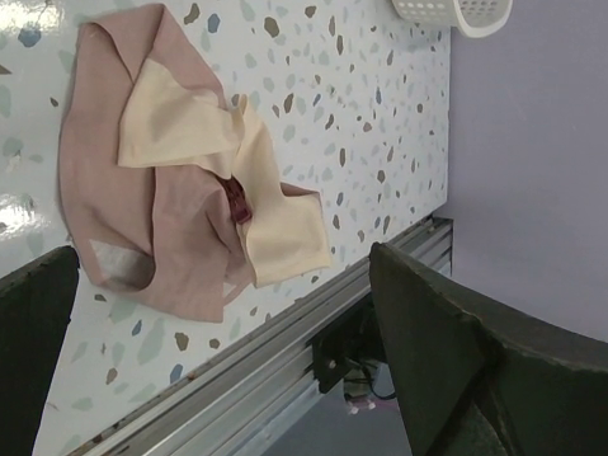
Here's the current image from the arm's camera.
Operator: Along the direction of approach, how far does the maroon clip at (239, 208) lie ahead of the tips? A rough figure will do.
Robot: 14cm
